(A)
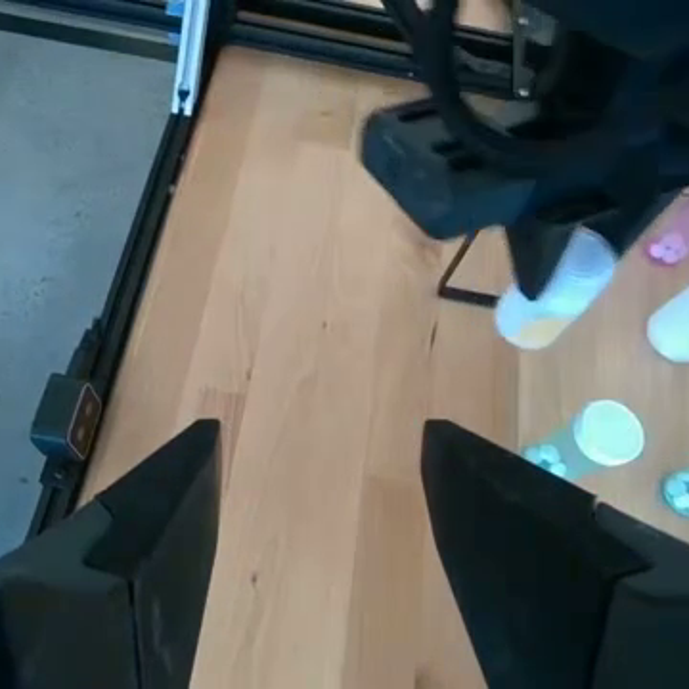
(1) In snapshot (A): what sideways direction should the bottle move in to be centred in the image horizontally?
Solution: left
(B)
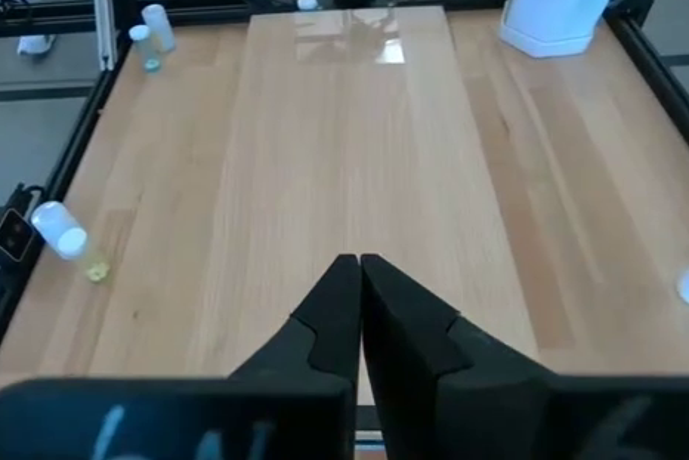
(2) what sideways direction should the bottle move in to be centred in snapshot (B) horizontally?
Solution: right
